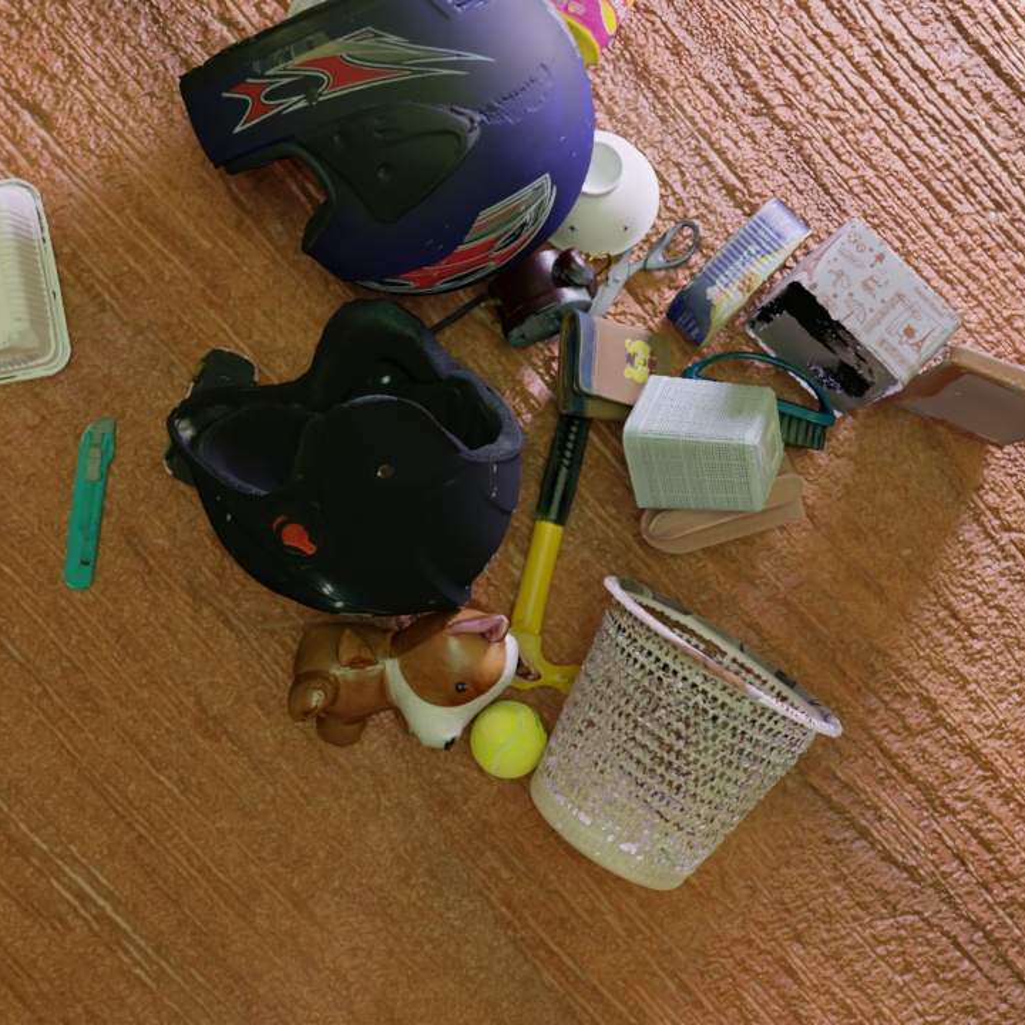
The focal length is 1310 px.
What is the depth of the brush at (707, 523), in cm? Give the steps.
Opposite edges: (642, 538), (803, 480)
Real span parallel to the image plane: about 15.0 cm
Span in pixels = sqrt((803 - 642)^2 + (538 - 480)^2) = 171 px
Depth = focal length * real span / span in pixels = 1310 * 15.0 / 171 = 114.9 cm
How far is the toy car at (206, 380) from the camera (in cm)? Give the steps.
Opposite edges: (241, 353), (166, 470)
Real span parallel to the image plane: about 11.9 cm
Span in pixels = sqrt((241 - 166)^2 + (470 - 353)^2) = 139 px
Depth = focal length * real span / span in pixels = 1310 * 11.9 / 139 = 112.2 cm
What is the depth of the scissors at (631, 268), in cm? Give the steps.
Opposite edges: (582, 310), (701, 230)
Real span parallel to the image plane: about 13.0 cm
Span in pixels = sqrt((701 - 582)^2 + (310 - 230)^2) = 143 px
Depth = focal length * real span / span in pixels = 1310 * 13.0 / 143 = 119.1 cm
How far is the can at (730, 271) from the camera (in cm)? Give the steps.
Opposite edges: (793, 212), (680, 332)
Real span parallel to the image plane: about 14.7 cm
Span in pixels = sqrt((793 - 680)^2 + (332 - 212)^2) = 165 px
Depth = focal length * real span / span in pixels = 1310 * 14.7 / 165 = 116.7 cm
